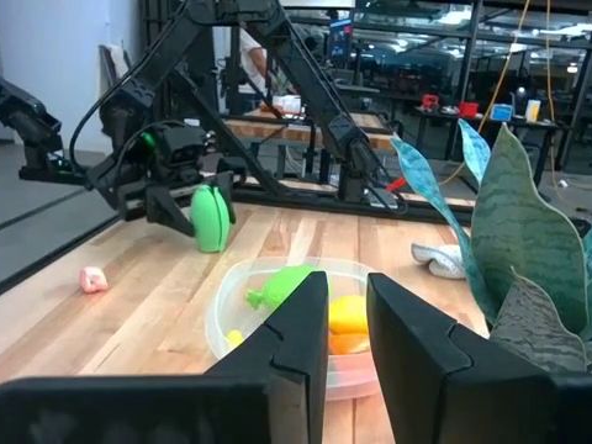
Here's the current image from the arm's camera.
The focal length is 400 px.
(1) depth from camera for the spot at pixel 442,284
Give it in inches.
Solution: 19.7 in.
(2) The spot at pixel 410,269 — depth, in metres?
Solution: 0.533 m, roughly.
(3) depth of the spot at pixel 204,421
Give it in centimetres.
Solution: Roughly 3.6 cm from the viewpoint.
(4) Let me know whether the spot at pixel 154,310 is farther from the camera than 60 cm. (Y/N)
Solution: N
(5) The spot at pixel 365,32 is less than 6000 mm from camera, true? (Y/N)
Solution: Y
